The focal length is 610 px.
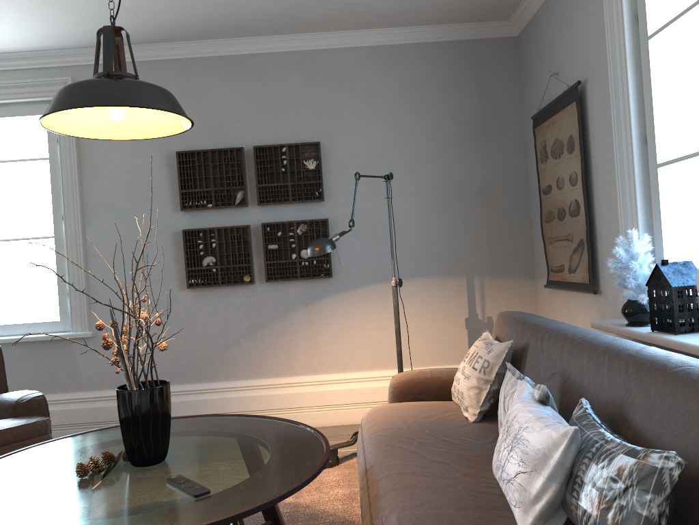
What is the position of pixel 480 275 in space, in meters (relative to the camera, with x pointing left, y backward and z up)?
(-0.93, -4.29, -0.12)

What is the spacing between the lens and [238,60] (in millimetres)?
4283

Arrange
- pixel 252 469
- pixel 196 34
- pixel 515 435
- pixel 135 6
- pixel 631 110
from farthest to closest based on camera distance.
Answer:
pixel 196 34 > pixel 135 6 > pixel 631 110 > pixel 252 469 > pixel 515 435

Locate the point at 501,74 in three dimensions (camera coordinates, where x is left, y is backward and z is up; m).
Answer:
(-1.08, -4.30, 1.31)

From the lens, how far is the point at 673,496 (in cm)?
126

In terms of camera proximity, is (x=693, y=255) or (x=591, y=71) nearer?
(x=693, y=255)

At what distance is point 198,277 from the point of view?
13.9ft

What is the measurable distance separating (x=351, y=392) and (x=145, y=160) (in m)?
2.18

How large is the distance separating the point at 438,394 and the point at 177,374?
208 cm

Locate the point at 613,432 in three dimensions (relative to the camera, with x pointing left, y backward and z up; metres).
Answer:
(-0.67, -1.53, -0.44)

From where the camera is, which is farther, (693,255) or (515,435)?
(693,255)

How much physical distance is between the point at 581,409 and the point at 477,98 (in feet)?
10.1

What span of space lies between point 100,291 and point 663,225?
11.6 ft

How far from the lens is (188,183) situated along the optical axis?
426 cm

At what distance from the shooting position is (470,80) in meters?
4.30

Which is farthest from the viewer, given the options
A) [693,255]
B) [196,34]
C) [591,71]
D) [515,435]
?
[196,34]

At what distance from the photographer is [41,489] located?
1908 mm

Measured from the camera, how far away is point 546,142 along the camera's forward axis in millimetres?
3750

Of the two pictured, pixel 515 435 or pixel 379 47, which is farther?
pixel 379 47

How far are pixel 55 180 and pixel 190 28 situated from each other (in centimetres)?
145

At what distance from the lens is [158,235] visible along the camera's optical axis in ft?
14.0

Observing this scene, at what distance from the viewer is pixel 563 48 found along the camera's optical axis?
3.49 meters

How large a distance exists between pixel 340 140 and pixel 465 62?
41.2 inches
